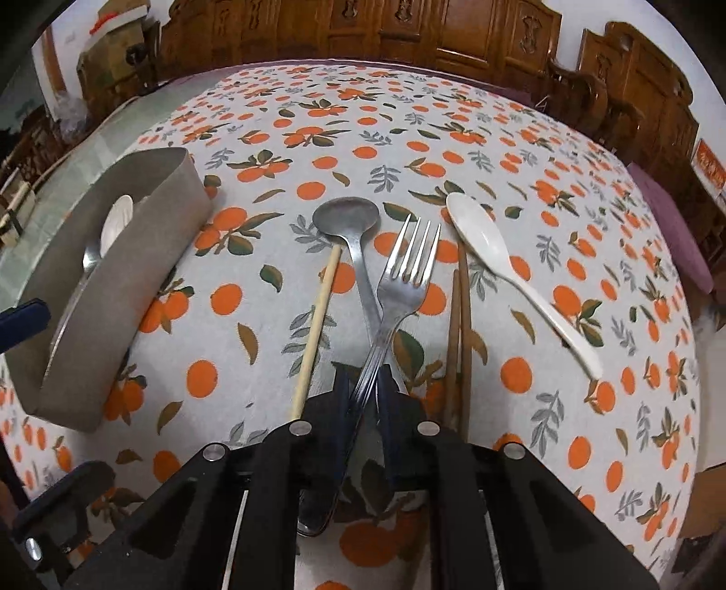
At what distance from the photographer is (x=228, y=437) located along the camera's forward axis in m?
0.116

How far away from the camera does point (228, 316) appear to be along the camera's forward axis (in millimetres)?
147

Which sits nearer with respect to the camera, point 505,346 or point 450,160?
point 505,346

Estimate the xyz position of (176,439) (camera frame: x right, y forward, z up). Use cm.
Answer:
(-9.8, 11.3, -7.1)

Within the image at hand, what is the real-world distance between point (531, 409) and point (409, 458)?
96mm

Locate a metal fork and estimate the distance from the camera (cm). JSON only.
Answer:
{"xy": [409, 277], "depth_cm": 16.0}

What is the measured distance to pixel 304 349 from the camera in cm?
13.9

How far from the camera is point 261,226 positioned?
0.180 m

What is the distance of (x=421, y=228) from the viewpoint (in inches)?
7.08

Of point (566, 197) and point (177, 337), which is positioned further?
point (566, 197)

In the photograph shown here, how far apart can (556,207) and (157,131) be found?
0.551 metres

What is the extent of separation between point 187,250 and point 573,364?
0.272m

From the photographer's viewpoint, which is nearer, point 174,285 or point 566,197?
point 174,285

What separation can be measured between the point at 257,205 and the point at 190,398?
0.142 m

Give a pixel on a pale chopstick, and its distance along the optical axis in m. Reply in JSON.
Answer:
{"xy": [318, 327], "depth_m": 0.144}

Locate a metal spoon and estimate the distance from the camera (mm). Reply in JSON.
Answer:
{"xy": [350, 223], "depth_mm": 174}

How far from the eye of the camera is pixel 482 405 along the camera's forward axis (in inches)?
4.99

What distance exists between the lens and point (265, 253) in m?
0.168

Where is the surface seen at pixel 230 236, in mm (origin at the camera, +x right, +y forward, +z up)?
(-91, 176, 49)

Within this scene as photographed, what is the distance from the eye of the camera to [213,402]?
124 millimetres

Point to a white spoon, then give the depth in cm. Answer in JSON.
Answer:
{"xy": [499, 259], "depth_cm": 16.3}
